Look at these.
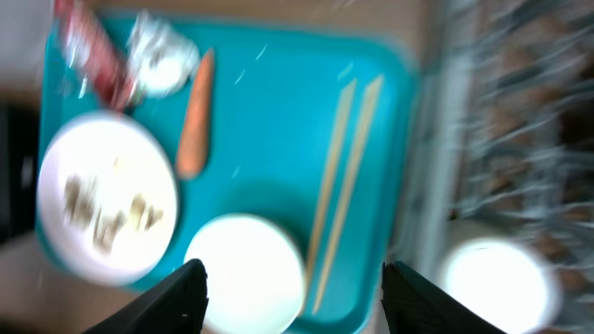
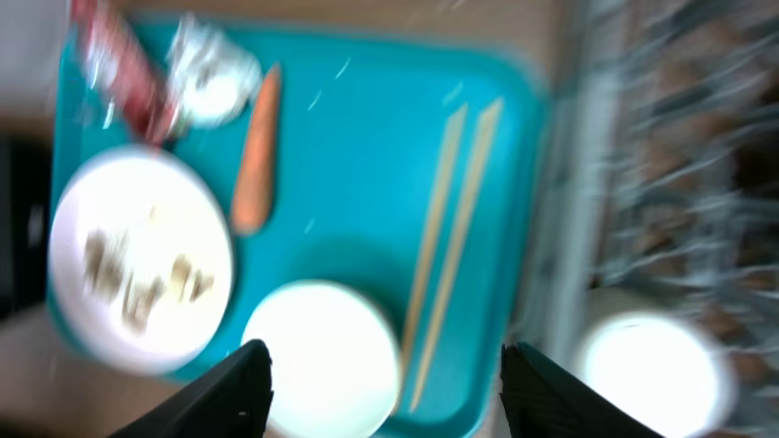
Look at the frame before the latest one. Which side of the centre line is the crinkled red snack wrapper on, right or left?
left
